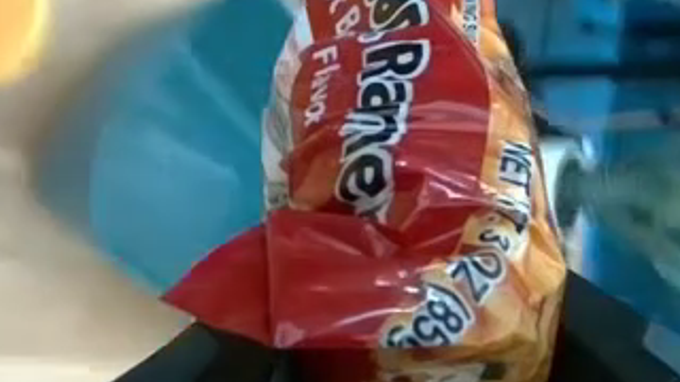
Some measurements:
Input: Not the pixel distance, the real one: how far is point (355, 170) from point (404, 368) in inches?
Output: About 0.9 inches.
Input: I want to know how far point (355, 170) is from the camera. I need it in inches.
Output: Depth: 3.1 inches.
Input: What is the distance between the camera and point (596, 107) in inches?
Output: Approximately 105.9 inches.
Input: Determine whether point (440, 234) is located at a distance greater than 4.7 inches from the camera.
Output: no
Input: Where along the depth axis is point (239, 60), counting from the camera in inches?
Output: I'd say 15.0 inches.
